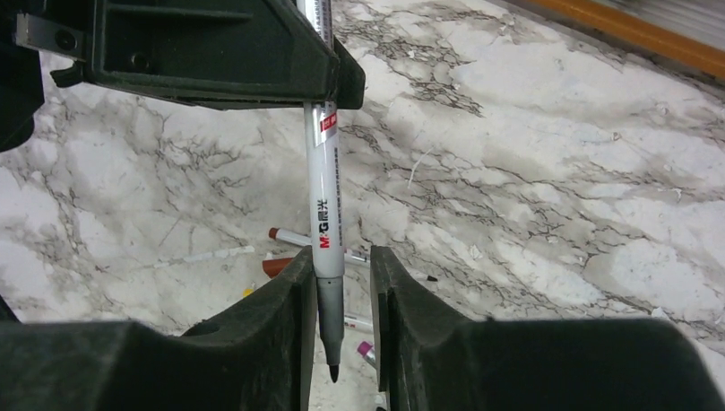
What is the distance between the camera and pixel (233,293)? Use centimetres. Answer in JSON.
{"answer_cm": 30.6}
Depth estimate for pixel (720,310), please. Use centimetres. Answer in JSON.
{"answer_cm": 24.7}
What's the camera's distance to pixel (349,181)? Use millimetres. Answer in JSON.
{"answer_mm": 323}
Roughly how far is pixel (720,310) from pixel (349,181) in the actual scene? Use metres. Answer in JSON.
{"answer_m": 0.268}
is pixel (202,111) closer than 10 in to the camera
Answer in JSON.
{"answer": false}
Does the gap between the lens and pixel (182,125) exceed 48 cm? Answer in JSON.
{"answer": false}
